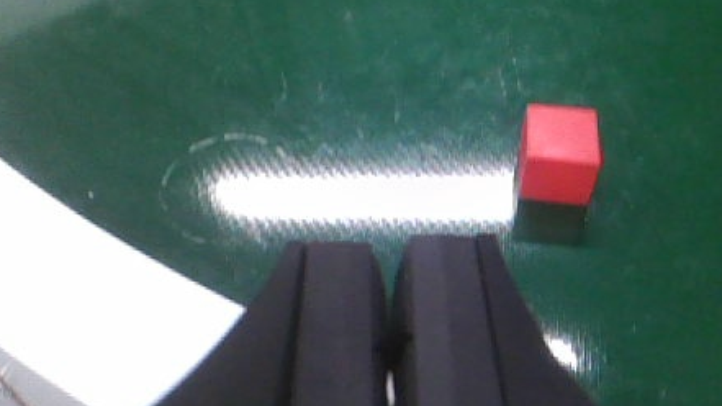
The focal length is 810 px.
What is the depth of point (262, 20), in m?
0.502
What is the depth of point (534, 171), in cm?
38.7
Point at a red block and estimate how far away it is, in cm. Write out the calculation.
Pixel: (559, 164)
Opposite edges: (555, 201), (566, 107)
Size in pixels = sqrt((566 - 555)^2 + (201 - 107)^2) = 95 px
Physical size ≈ 4.7 cm
Distance from the camera = focal length * physical size / size in pixels = 810 * 4.7 / 95 = 40.1 cm
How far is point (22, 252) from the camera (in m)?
0.345
